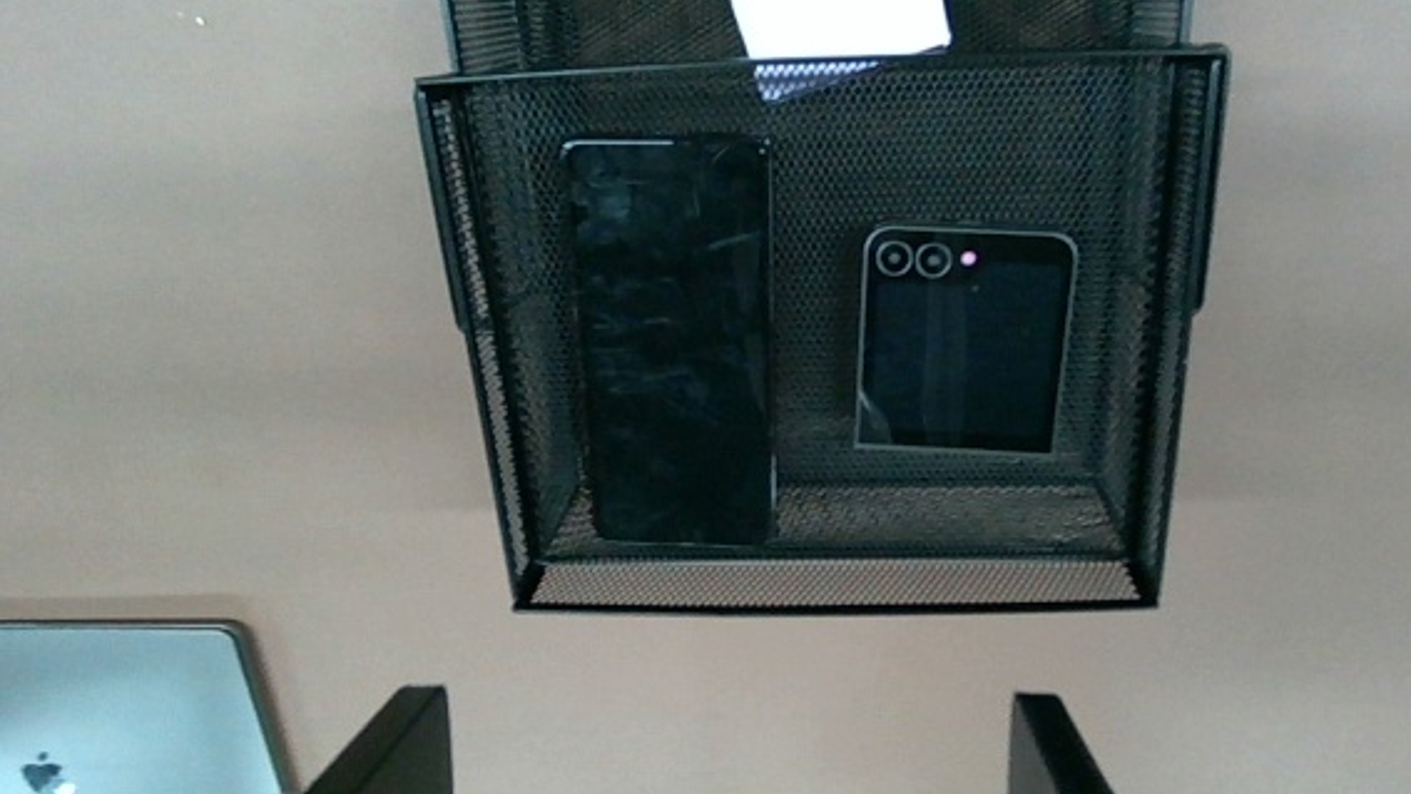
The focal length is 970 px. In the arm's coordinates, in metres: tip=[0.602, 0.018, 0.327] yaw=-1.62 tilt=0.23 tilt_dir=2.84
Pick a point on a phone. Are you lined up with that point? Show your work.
Phone: pixel (673, 212)
Going straight down, the gripper lands at: (812, 268)
Gap right in the picture ≈ -0.042 m
Gap up in the picture ≈ 0.051 m
Picture right, in the arm's axes = (cos(yaw), sin(yaw)) = (cos(-1.62), sin(-1.62)) = (-0.049, -0.999)
Picture up, in the arm's axes = (-sin(yaw), cos(yaw)) = (0.999, -0.049)
Move = gap right * picture right + gap up * picture up = -0.042 * (-0.049, -0.999) + 0.051 * (0.999, -0.049) = (0.053, 0.039) m
New position = tip + move = (0.602, 0.018) + (0.053, 0.039) = (0.655, 0.057) m
Distance to move = sqrt(0.053^2 + 0.039^2) = 0.066 m
Lined up (within 0.02 m)? 0.066 >= 0.02, so no
